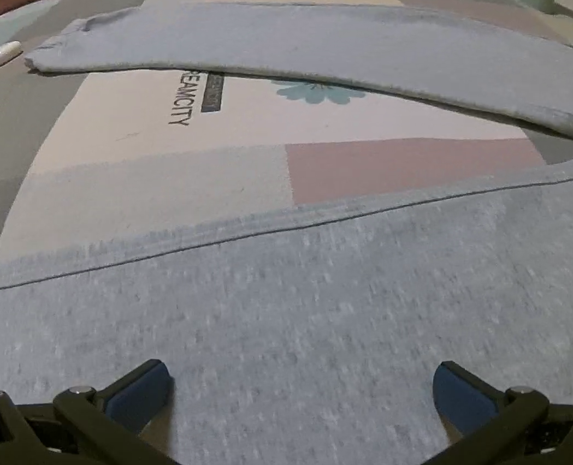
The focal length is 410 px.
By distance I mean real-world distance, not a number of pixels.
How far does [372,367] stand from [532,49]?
1.391 ft

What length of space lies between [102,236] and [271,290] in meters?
0.10

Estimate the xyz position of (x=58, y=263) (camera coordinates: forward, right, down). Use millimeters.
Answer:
(182, -115, 14)

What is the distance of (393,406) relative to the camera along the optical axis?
132 mm

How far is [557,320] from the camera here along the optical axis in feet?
0.49

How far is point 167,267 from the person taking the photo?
0.18 m

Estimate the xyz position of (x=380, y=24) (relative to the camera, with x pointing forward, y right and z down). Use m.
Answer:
(0.383, 0.096, -0.222)

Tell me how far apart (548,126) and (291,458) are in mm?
279

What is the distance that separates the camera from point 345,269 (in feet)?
0.57

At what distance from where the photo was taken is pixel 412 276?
6.67 inches

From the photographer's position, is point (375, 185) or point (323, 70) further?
point (323, 70)

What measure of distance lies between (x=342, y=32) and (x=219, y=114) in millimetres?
180

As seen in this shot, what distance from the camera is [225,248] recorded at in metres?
0.18

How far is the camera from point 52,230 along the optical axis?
0.654 feet

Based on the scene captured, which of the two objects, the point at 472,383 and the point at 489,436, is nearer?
the point at 489,436

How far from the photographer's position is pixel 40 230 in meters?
0.20

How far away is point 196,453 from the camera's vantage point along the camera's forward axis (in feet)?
0.41

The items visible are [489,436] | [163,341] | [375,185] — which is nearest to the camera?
[489,436]

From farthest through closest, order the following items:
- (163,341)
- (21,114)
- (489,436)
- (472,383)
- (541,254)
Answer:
(21,114), (541,254), (163,341), (472,383), (489,436)

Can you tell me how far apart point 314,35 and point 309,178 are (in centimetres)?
21.2

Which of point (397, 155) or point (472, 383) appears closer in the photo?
point (472, 383)

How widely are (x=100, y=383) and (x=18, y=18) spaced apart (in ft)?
2.70

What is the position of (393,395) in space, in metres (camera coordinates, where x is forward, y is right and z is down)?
(0.135, 0.038, 0.058)
